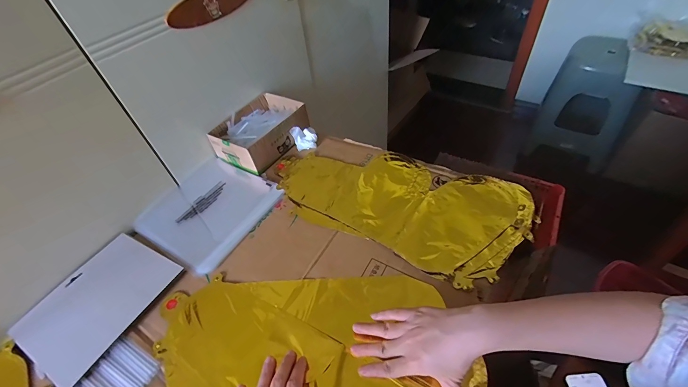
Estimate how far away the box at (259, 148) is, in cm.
69.5
